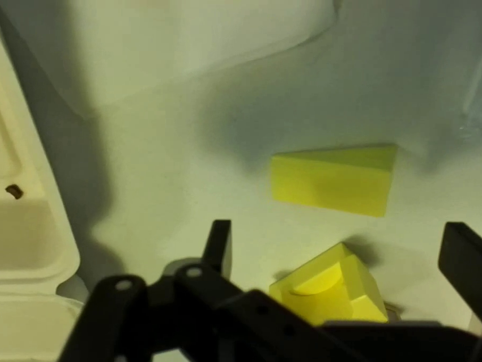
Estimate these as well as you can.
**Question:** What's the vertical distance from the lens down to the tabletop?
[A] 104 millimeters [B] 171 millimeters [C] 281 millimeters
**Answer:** B

